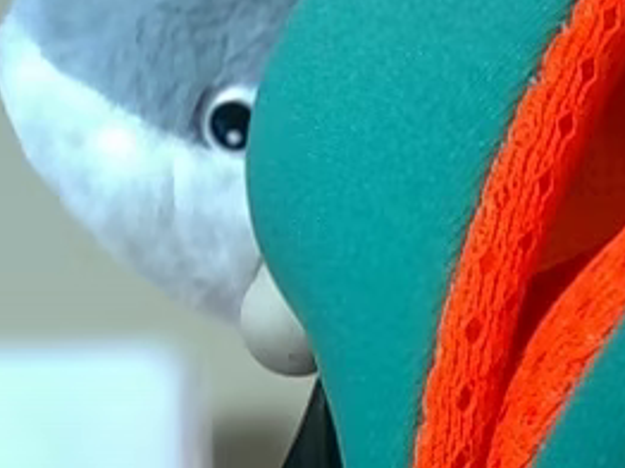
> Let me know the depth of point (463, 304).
Point (463, 304) sits about 69 mm away.
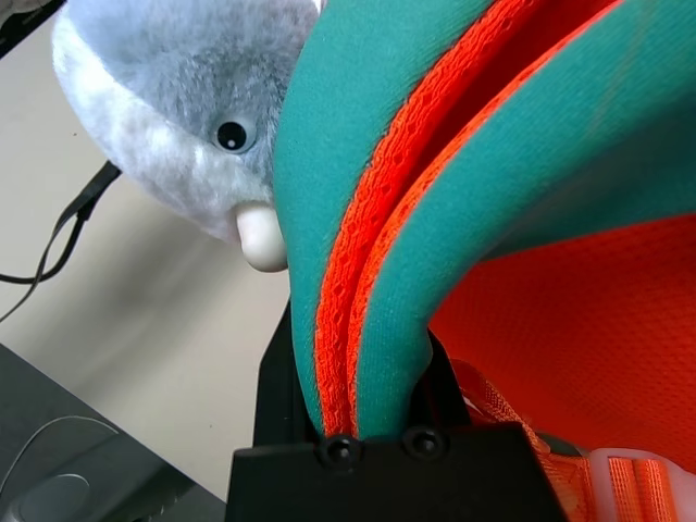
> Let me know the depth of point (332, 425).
Point (332, 425) sits about 72 mm away.
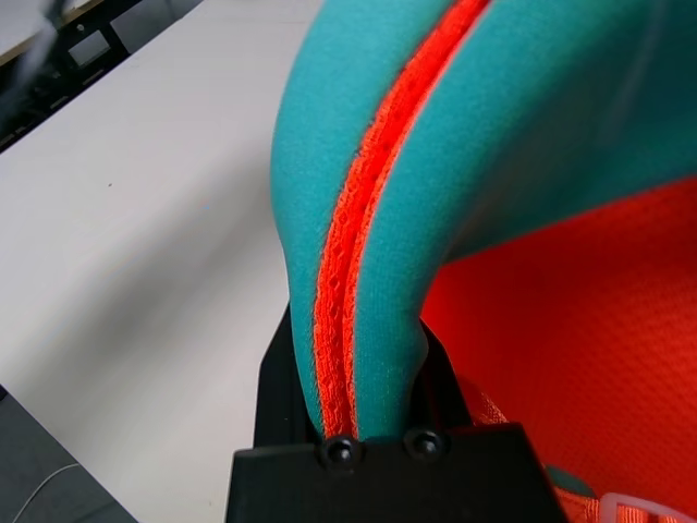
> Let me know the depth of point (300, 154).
Point (300, 154) sits about 70 mm away.
